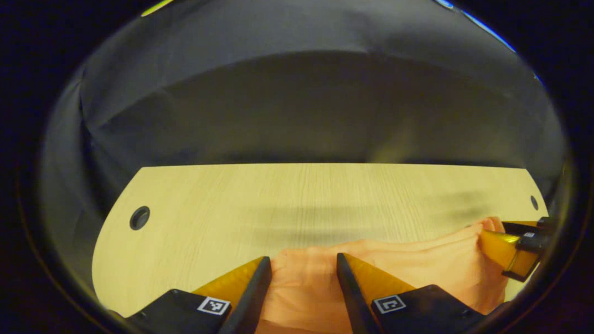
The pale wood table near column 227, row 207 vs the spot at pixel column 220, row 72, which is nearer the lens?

spot at pixel column 220, row 72

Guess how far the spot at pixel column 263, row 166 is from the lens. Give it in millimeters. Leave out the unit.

355

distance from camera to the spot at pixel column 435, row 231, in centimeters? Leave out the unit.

19.2

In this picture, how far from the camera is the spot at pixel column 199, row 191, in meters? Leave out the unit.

0.318

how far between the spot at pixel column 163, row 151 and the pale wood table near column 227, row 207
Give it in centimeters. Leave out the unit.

23.0

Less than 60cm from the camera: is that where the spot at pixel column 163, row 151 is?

yes

